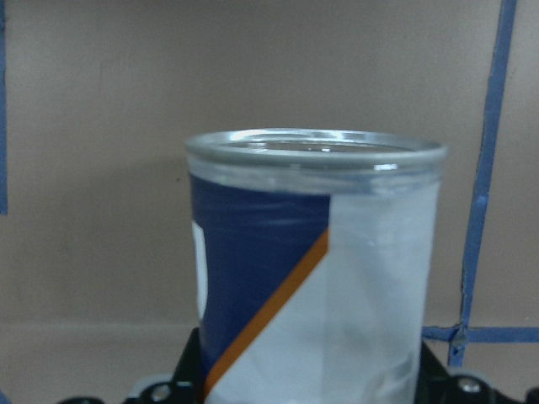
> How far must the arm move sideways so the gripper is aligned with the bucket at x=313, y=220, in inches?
0.1 in right.
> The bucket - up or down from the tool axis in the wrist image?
Up.
